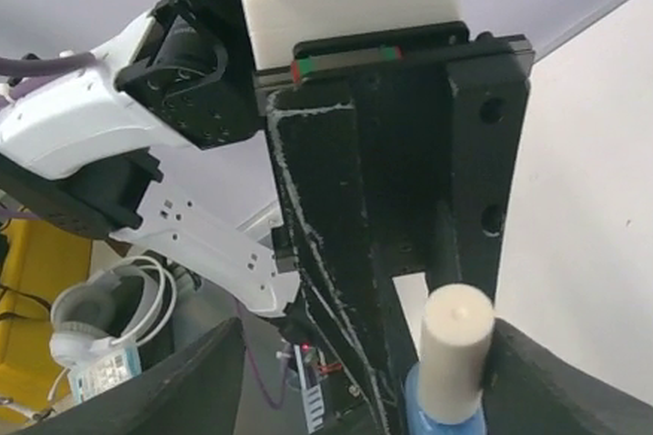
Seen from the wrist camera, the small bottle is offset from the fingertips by 1.9 centimeters right.
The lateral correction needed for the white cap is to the right.
